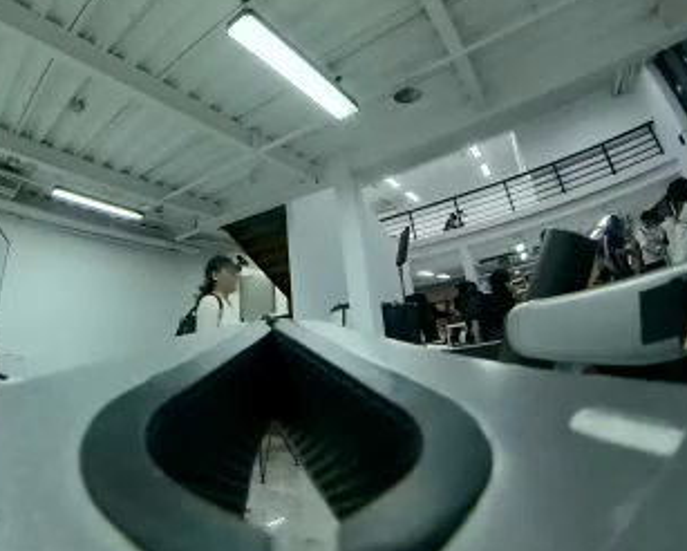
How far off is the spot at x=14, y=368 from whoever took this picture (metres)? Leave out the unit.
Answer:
3.126
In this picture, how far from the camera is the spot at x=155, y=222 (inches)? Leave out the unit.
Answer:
189.5
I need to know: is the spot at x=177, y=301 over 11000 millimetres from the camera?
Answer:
Nope.
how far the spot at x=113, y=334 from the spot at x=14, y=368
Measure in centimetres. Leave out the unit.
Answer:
155.1
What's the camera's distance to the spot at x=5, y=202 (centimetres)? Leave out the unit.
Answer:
293.3
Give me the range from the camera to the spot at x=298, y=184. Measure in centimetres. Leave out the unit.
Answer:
392.7
